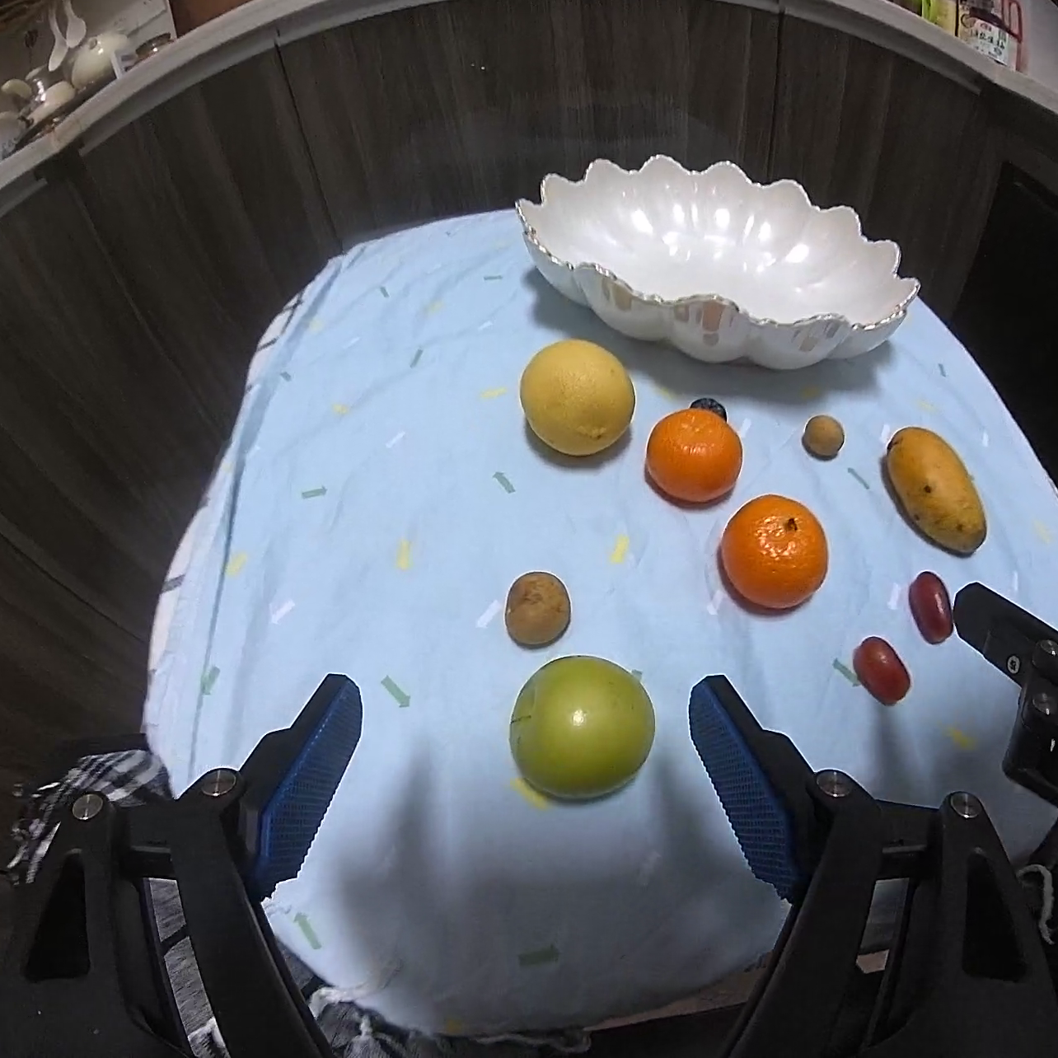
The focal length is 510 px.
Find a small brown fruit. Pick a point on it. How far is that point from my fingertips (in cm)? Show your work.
Where the fingertips would meet: at (523, 679), depth ≈ 13.1 cm
Small brown fruit: at (537, 607), depth ≈ 18.9 cm
Forward = object depth − fingertip depth = 18.9 − 13.1 = 5.8 cm
Right of the fingertips ≈ 0.5 cm
Down from the fingertips ≈ -1.2 cm
Straight-line distance = √(forward² + right² + down²) = √(5.8² + 0.5² + (-1.2)²) = 5.9 cm
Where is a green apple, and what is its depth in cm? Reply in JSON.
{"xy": [581, 726], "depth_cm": 14.3}
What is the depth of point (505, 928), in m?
0.141
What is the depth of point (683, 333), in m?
0.240
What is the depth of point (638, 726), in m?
0.147
